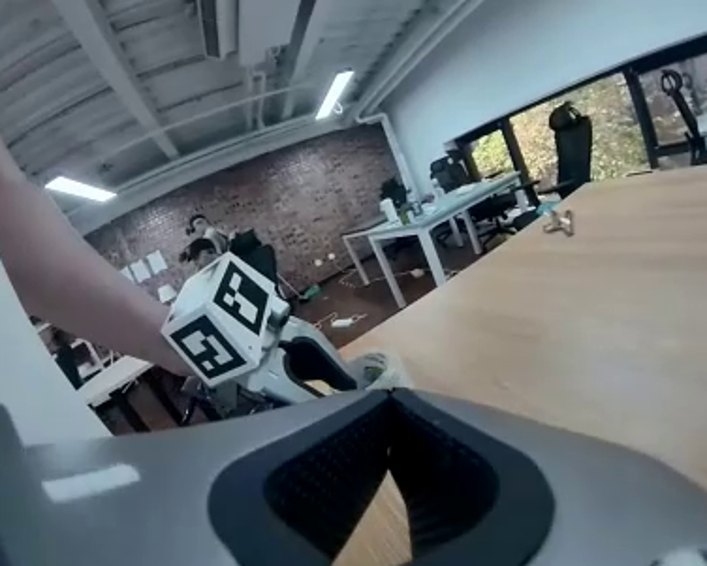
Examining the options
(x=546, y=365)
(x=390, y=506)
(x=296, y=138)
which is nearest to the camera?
(x=390, y=506)

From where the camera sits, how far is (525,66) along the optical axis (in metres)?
2.001

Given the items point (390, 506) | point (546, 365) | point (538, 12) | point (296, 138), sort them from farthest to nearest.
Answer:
1. point (296, 138)
2. point (538, 12)
3. point (546, 365)
4. point (390, 506)

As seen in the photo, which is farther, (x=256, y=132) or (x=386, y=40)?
(x=256, y=132)

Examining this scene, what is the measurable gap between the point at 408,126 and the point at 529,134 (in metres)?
1.973

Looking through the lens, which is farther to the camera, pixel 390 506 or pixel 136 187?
pixel 136 187

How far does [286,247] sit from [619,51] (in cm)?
448.7

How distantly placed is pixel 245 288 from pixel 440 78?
153.85 inches

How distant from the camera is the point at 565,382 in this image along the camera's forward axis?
23.8 cm

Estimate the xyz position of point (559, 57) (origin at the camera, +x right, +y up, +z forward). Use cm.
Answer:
(180.5, 200.4, 167.2)

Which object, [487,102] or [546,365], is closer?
[546,365]

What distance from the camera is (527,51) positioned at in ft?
6.180

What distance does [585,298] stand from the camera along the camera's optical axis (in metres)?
0.328

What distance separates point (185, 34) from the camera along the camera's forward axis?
1.619m

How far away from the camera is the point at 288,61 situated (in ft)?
7.986

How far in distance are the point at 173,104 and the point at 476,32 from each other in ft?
11.003

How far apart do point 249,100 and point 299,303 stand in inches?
100.54

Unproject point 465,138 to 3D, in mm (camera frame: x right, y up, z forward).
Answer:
(1468, 1925, 3295)

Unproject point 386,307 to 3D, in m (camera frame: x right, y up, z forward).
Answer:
(0.292, -0.223, 2.546)

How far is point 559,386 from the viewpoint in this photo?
9.40 inches

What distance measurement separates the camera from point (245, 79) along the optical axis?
8.654 ft

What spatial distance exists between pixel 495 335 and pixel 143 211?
14.923 feet

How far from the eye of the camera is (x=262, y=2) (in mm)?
1359
